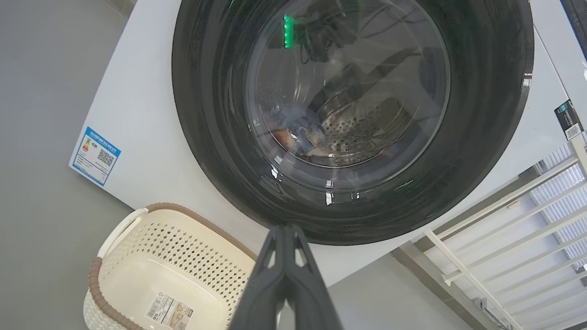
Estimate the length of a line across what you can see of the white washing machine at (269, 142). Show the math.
Physical size ≈ 80.5 cm
Opposite edges: (76, 142), (564, 142)
Size in the image = 564 − 76 = 488 px
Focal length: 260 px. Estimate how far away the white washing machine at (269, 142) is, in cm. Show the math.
Distance from the camera = focal length × physical size ÷ size in the image = 260 × 80.5 ÷ 488 = 42.9 cm
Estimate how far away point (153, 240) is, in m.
0.50
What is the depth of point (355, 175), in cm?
45.4
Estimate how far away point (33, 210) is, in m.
0.42
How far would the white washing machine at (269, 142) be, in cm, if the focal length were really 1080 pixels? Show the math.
Distance from the camera = focal length × physical size ÷ size in the image = 1080 × 80.5 ÷ 488 = 178.2 cm
